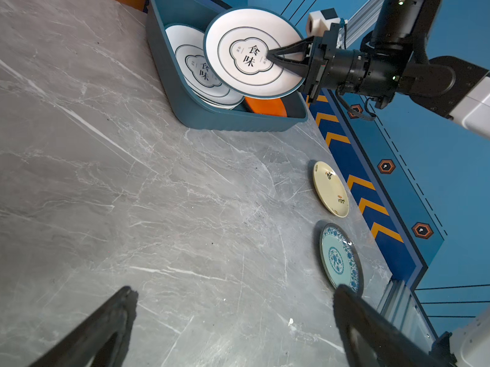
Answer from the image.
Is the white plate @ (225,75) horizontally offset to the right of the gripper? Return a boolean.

False

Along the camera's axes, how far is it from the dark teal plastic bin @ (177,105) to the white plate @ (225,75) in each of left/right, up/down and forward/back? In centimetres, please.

7.2 cm right; 5.3 cm up; 2.4 cm forward.

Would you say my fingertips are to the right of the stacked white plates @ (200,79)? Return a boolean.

True

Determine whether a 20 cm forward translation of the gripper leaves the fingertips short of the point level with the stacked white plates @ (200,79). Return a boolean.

True

